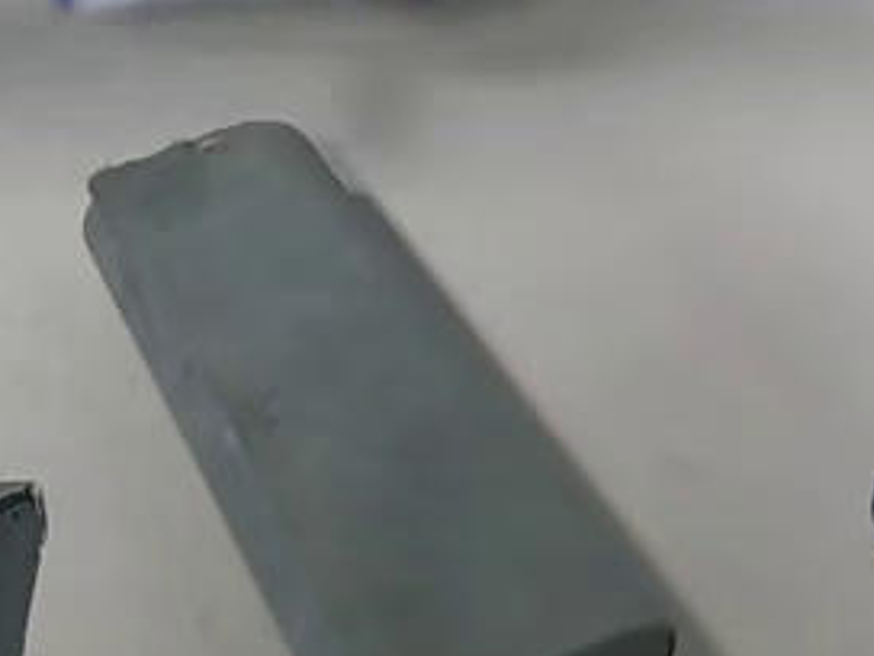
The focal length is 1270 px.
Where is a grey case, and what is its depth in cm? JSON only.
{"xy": [464, 602], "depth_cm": 20.4}
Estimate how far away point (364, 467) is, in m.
0.226
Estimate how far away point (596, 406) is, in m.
0.265
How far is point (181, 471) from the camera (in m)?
0.271
